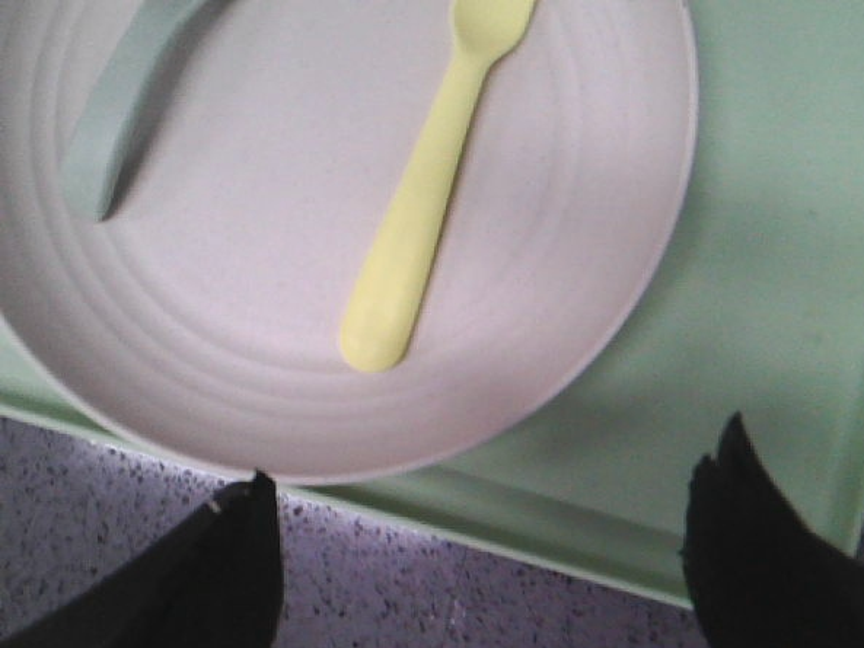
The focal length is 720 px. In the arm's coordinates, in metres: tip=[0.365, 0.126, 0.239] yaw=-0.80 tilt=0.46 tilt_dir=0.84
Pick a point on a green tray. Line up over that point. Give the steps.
Green tray: pixel (772, 316)
Where the gripper would land: (490, 464)
Offset right in the image ≈ 0.094 m
Offset up in the image ≈ 0.047 m
Image right, in the arm's axes = (cos(yaw), sin(yaw)) = (cos(-0.80), sin(-0.80)) = (0.697, -0.717)
Image up, in the arm's axes = (-sin(yaw), cos(yaw)) = (0.717, 0.697)
Move = offset right × image right + offset up × image up = 0.094 × (0.697, -0.717) + 0.047 × (0.717, 0.697) = (0.099, -0.035) m
Goal = tip + move = (0.365, 0.126) + (0.099, -0.035) = (0.464, 0.091) m
Distance to move = √(0.099² + (-0.035)²) = 0.105 m
Already lined up (within 0.02 m)? 0.105 ≥ 0.02, so no
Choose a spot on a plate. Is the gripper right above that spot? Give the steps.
Plate: pixel (182, 316)
Where the gripper would land: (490, 464)
Offset right in the image ≈ -0.099 m
Offset up in the image ≈ 0.050 m
Image right, in the arm's axes = (cos(yaw), sin(yaw)) = (cos(-0.80), sin(-0.80)) = (0.697, -0.717)
Image up, in the arm's axes = (-sin(yaw), cos(yaw)) = (0.717, 0.697)
Move = offset right × image right + offset up × image up = -0.099 × (0.697, -0.717) + 0.050 × (0.717, 0.697) = (-0.033, 0.106) m
Goal = tip + move = (0.365, 0.126) + (-0.033, 0.106) = (0.332, 0.232) m
Distance to move = √((-0.033)² + 0.106²) = 0.111 m
Lined up (within 0.02 m)? 0.111 ≥ 0.02, so no
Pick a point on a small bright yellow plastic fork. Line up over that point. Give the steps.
Small bright yellow plastic fork: pixel (490, 28)
Where the gripper would land: (490, 464)
Offset right in the image ≈ 0.004 m
Offset up in the image ≈ 0.144 m
Image right, in the arm's axes = (cos(yaw), sin(yaw)) = (cos(-0.80), sin(-0.80)) = (0.697, -0.717)
Image up, in the arm's axes = (-sin(yaw), cos(yaw)) = (0.717, 0.697)
Move = offset right × image right + offset up × image up = 0.004 × (0.697, -0.717) + 0.144 × (0.717, 0.697) = (0.106, 0.097) m
Goal = tip + move = (0.365, 0.126) + (0.106, 0.097) = (0.471, 0.223) m
Distance to move = √(0.106² + 0.097²) = 0.144 m
Already lined up (within 0.02 m)? 0.144 ≥ 0.02, so no
